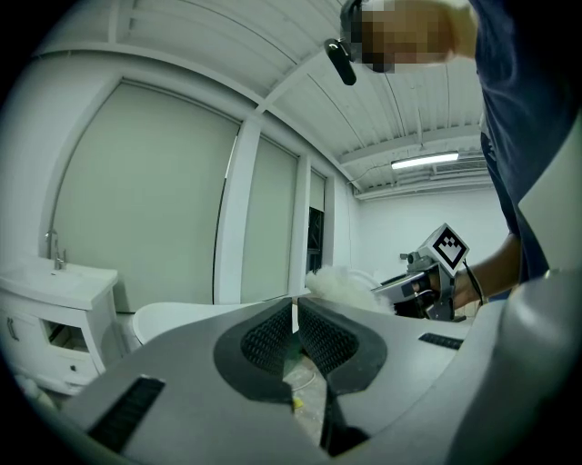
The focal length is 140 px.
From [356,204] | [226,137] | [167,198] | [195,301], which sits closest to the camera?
[167,198]

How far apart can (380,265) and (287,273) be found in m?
2.461

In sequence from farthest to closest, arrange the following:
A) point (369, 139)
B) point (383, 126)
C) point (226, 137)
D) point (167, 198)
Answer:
1. point (369, 139)
2. point (383, 126)
3. point (226, 137)
4. point (167, 198)

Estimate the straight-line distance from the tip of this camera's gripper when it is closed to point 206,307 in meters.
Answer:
1.170

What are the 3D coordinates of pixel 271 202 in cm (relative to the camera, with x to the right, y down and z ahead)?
(-26.0, -37.5, 165.3)

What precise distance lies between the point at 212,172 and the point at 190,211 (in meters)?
0.430

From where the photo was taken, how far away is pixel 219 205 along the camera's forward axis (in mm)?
1209

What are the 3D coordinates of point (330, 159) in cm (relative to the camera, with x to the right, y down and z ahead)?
(65.6, -126.7, 216.3)

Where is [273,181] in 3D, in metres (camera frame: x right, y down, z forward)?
(-0.245, -0.654, 1.672)

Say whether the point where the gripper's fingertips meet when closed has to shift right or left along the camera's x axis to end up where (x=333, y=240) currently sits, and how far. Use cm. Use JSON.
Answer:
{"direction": "right", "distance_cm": 71.9}

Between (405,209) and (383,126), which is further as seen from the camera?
(405,209)

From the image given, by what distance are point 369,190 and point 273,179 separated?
9.119 feet

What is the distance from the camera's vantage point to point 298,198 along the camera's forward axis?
1.908m

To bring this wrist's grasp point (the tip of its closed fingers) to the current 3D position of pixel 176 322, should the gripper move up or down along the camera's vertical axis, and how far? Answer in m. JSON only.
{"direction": "down", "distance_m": 0.586}

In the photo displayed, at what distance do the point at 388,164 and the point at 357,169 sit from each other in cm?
64.5

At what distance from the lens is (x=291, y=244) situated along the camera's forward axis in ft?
6.146

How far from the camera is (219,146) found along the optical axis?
1171mm

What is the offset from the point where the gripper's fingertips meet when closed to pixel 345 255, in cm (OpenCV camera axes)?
(106.7, 42.5, 257.4)

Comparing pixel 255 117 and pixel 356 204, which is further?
pixel 356 204

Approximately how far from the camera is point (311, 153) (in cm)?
194.9

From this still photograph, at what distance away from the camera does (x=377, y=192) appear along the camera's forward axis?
2.843 metres

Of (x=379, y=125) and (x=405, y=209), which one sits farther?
(x=405, y=209)

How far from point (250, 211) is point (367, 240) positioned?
295.9 centimetres

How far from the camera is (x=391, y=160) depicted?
6.914 ft

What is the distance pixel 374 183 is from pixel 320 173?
1636 mm

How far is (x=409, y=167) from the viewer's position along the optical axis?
2180 millimetres

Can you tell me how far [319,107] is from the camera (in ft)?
4.467
